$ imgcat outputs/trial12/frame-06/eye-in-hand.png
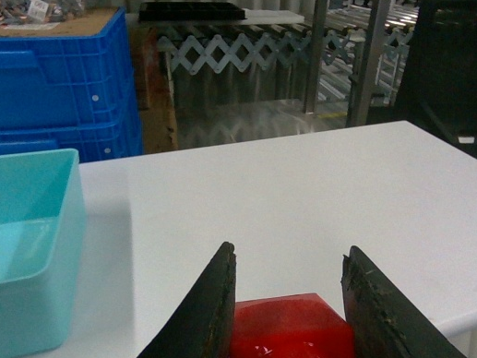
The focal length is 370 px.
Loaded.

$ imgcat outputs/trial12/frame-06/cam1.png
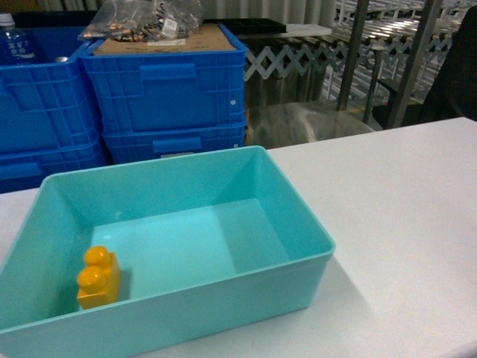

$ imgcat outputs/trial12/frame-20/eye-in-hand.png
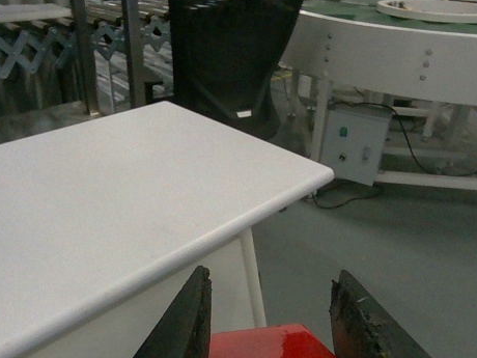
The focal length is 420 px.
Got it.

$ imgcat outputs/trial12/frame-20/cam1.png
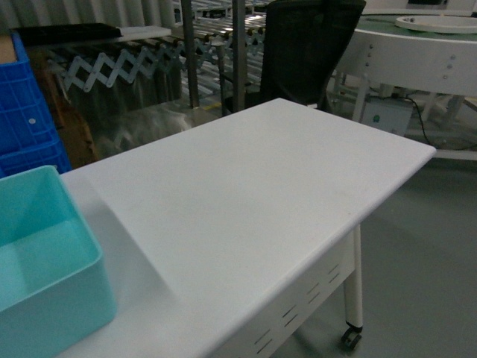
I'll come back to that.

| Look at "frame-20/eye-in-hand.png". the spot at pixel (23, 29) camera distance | 164 centimetres |
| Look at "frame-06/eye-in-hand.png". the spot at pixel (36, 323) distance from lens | 33 centimetres |
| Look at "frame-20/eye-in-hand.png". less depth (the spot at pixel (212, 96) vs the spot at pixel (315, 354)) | the spot at pixel (315, 354) |
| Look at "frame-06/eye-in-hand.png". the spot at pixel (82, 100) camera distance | 67 centimetres |
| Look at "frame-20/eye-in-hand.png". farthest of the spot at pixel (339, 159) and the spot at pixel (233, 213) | the spot at pixel (339, 159) |
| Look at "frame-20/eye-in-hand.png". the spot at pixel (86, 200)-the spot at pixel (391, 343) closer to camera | the spot at pixel (391, 343) |
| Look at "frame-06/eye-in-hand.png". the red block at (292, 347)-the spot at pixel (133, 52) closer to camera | the red block at (292, 347) |
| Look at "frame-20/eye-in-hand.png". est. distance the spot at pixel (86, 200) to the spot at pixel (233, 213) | 22 centimetres |
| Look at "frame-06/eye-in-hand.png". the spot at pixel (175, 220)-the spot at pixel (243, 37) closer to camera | the spot at pixel (175, 220) |
